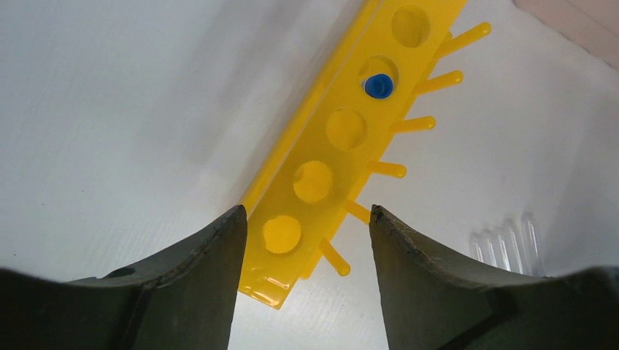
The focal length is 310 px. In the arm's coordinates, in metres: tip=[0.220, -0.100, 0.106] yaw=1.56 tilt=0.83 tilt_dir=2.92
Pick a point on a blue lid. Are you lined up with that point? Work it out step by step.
Blue lid: at (379, 83)
Where the gripper would land, going straight down: (302, 209)
Offset right in the image ≈ 0.041 m
Offset up in the image ≈ 0.064 m
Image right, in the arm's axes = (cos(yaw), sin(yaw)) = (cos(1.56), sin(1.56)) = (0.011, 1.000)
Image up, in the arm's axes = (-sin(yaw), cos(yaw)) = (-1.000, 0.011)
Move = offset right × image right + offset up × image up = 0.041 × (0.011, 1.000) + 0.064 × (-1.000, 0.011) = (-0.064, 0.042) m
Goal = tip + move = (0.220, -0.100) + (-0.064, 0.042) = (0.156, -0.058) m
Length of the move = √((-0.064)² + 0.042²) = 0.077 m
Lined up (within 0.02 m)? 0.077 ≥ 0.02, so no
